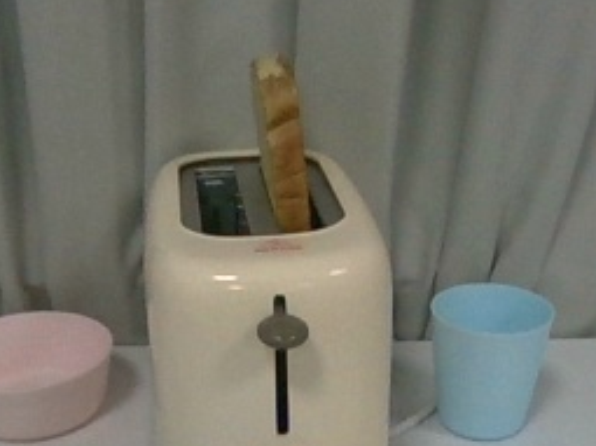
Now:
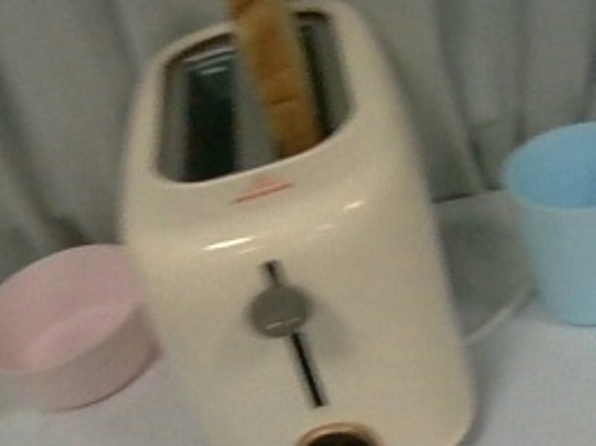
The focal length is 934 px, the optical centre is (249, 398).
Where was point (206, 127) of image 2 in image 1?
[207, 216]
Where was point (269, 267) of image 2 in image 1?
[278, 299]
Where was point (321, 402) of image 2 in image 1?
[285, 430]
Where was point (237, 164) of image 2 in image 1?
[250, 233]
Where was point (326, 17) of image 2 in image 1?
[315, 161]
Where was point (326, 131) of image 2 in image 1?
[320, 225]
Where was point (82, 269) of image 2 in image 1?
[53, 330]
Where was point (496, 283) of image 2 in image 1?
[402, 403]
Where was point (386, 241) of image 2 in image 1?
[364, 303]
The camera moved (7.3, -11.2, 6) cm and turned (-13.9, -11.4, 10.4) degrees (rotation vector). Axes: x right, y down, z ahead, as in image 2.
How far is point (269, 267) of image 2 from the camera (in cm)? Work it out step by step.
Match in image 1: (278, 299)
Lens distortion: small
With the camera's turn undone = (278, 299) rotated by (13.9, 11.4, -10.4) degrees = (433, 32)
Disparity in y = 32 - 267 = -235 px
Pixels from centre = 32 - 398 = -366 px
Depth = (focal length * move down - pixels from centre * move ahead) / disparity = (934 * (-11.2) - (-366) * 6) / (-235) = (-10460.8 - (-2196)) / (-235) = -8264.8 / (-235) = 35.2 cm
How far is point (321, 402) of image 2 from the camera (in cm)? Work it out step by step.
Match in image 1: (285, 430)
Lens distortion: small
With the camera's turn undone = (285, 430) rotated by (13.9, 11.4, -10.4) degrees = (462, 174)
Disparity in y = 174 - 402 = -228 px
Pixels from centre = 174 - 398 = -224 px
Depth = (focal length * move down - pixels from centre * move ahead) / disparity = (934 * (-11.2) - (-224) * 6) / (-228) = (-10460.8 - (-1344)) / (-228) = -9116.8 / (-228) = 40.0 cm
